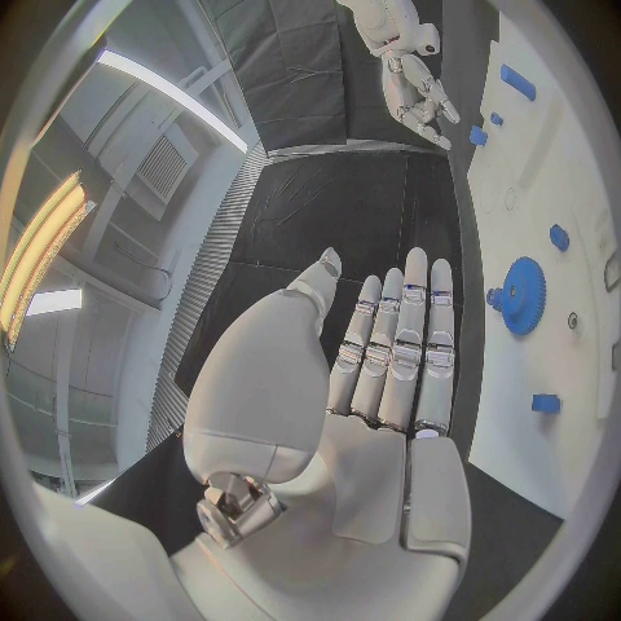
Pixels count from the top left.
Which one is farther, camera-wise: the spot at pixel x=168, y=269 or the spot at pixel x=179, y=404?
the spot at pixel x=168, y=269

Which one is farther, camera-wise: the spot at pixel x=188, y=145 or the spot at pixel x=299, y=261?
the spot at pixel x=188, y=145

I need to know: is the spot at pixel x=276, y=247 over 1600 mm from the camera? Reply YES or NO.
NO

